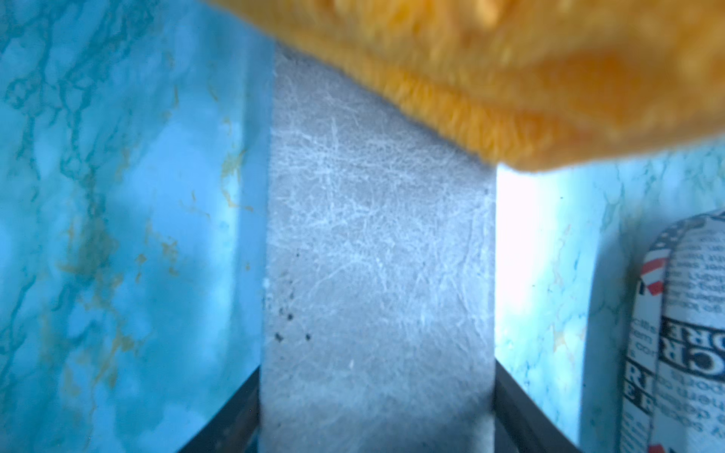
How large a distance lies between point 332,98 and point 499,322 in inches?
4.10

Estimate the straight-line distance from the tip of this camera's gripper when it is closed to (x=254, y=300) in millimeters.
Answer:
51

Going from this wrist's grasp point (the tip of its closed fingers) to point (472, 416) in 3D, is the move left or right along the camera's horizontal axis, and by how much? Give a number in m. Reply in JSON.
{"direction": "right", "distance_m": 0.027}

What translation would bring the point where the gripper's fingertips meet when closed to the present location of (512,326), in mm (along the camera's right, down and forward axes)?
(58, -5, 13)

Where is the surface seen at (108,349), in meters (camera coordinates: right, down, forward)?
(-0.100, 0.048, 0.095)

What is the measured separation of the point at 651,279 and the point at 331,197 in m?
0.13

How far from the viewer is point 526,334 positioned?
108 mm

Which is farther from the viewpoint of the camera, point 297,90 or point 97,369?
point 97,369

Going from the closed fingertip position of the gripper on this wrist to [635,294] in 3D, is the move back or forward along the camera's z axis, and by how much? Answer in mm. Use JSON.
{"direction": "forward", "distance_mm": 18}

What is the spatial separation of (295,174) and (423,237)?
0.04m

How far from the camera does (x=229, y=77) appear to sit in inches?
4.03

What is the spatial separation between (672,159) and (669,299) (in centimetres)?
6.4

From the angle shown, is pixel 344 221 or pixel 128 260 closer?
pixel 344 221

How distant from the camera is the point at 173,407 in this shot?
0.316 ft

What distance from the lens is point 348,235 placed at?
6.6 centimetres

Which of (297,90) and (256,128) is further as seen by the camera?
(256,128)

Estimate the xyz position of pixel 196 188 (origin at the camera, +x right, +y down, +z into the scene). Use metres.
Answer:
(-0.070, -0.009, 0.100)

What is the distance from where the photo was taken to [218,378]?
0.10 m

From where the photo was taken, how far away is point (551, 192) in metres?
0.11

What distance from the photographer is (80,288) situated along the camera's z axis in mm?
95

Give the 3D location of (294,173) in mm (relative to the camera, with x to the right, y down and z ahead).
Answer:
(-21, -10, 65)

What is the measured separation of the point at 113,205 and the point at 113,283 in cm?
2.8

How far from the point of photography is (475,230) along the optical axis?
0.07m

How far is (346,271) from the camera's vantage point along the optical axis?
6.6 cm

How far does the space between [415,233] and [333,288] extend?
1.00 inches
